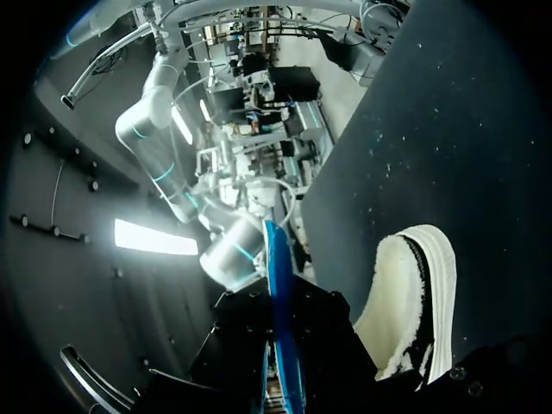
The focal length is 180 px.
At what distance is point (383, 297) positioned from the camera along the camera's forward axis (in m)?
0.145

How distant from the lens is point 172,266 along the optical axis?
11.086ft

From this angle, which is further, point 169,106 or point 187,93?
point 187,93

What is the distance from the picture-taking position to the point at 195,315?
382.1 cm

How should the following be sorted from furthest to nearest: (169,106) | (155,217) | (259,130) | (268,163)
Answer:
(268,163) → (155,217) → (259,130) → (169,106)

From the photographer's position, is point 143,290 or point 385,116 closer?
point 385,116

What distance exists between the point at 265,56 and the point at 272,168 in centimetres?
278.2

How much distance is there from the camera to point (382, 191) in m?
0.206

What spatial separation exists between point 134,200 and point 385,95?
11.325 ft

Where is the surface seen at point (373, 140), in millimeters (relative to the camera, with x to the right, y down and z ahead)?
(117, -91, 197)

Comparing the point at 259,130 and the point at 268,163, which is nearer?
the point at 259,130

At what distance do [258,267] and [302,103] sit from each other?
79.27 inches

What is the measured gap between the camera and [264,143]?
211.0cm

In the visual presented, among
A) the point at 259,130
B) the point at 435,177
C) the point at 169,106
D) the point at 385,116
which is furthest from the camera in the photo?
the point at 259,130

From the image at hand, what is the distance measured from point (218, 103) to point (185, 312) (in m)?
4.316

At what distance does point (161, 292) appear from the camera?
9.123 ft

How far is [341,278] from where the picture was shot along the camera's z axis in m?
0.403

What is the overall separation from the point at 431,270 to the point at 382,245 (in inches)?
2.19

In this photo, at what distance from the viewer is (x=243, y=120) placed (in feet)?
7.257

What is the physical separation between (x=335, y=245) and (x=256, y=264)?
186 mm

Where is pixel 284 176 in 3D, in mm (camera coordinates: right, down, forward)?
(56, -678, 3426)

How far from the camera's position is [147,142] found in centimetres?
40.3

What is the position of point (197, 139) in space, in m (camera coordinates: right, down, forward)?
(-2.428, -2.101, 4.570)
